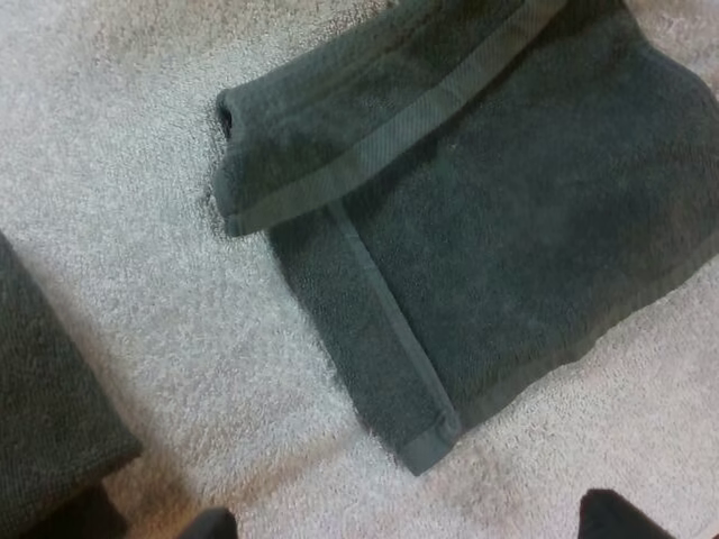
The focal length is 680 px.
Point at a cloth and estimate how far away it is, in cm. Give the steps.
Position in the image: (475, 193)
Edges: (369, 22), (596, 338)
Apparent size = sqrt((596 - 369)^2 + (338 - 22)^2) = 389 px
Actual size ≈ 19.2 cm
Depth = focal length * actual size / apparent size = 680 * 19.2 / 389 = 33.6 cm
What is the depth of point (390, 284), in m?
0.33
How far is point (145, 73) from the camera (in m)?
0.32
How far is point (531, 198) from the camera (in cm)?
34.6
